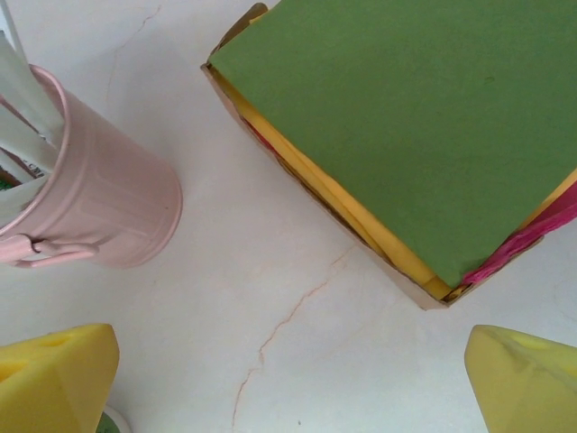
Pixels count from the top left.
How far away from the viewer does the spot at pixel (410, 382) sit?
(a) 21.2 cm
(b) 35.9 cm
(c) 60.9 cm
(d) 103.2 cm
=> a
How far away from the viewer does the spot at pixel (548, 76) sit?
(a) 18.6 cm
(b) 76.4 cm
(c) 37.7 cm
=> a
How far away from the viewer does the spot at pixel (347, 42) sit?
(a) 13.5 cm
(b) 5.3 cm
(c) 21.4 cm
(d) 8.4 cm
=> c
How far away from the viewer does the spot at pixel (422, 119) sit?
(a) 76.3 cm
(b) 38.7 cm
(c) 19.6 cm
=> c
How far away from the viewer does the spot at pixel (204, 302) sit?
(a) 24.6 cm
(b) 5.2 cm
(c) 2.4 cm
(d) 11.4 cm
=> a
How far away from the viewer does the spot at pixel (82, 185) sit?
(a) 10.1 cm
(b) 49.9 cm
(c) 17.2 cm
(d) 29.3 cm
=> c
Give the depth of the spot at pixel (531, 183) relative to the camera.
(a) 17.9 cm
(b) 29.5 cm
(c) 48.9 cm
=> a
